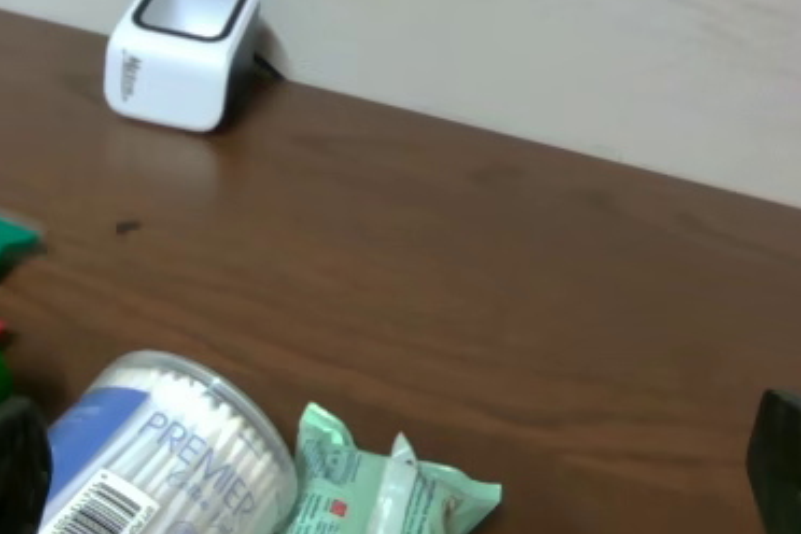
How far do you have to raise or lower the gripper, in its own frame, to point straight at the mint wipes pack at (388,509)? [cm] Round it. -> It's 12 centimeters down.
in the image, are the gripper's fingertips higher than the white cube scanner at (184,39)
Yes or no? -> No.
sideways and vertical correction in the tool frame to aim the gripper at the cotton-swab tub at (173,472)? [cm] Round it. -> It's 6 centimeters to the left and 8 centimeters down in the gripper's frame.
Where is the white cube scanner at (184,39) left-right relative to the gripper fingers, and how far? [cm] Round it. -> 15 centimeters to the left, more or less.
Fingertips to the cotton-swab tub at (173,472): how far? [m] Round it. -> 0.12 meters.
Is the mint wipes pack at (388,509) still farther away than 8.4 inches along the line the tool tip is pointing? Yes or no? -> No
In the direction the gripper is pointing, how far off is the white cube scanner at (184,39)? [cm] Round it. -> Close to 42 centimeters.
